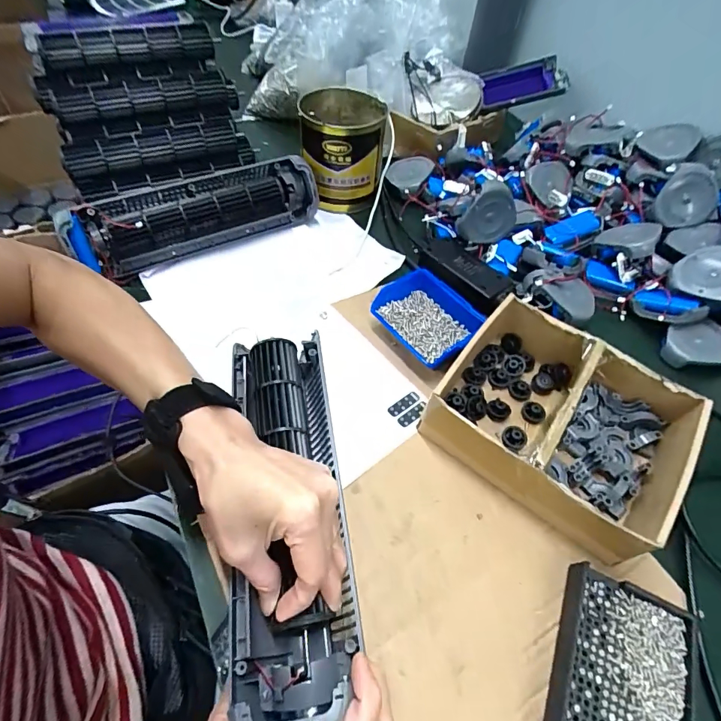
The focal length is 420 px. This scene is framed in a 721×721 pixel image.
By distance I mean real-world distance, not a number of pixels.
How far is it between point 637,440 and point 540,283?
20.6 centimetres

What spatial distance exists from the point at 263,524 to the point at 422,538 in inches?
6.58

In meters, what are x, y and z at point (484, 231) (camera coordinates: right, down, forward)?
(0.163, -0.170, 0.559)

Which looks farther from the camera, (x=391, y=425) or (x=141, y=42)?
(x=141, y=42)

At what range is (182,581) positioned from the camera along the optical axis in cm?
40.6

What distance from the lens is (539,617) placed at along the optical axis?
0.33m

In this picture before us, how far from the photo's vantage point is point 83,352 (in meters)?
0.30

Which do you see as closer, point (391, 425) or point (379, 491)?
point (379, 491)

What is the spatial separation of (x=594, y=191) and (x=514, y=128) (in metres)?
0.22

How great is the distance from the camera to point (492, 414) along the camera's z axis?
426mm

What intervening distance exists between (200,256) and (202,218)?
0.05 m

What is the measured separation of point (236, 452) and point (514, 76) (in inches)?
29.37

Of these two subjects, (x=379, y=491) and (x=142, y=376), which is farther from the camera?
(x=379, y=491)

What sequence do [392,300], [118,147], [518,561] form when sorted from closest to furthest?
[518,561], [392,300], [118,147]

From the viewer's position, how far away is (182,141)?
57.4 centimetres

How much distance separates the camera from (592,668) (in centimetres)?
30.1

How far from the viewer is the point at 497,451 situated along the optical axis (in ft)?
1.15

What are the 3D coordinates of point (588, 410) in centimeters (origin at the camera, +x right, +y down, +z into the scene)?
(23.0, 5.1, 42.7)

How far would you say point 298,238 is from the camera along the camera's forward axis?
1.901 ft

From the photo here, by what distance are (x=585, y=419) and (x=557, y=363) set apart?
0.226ft

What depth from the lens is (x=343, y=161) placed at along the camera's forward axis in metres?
0.55

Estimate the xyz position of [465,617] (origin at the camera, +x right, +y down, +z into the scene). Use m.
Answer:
(0.082, 0.202, 0.327)

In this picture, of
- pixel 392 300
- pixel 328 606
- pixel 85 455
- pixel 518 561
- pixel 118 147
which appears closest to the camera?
pixel 328 606
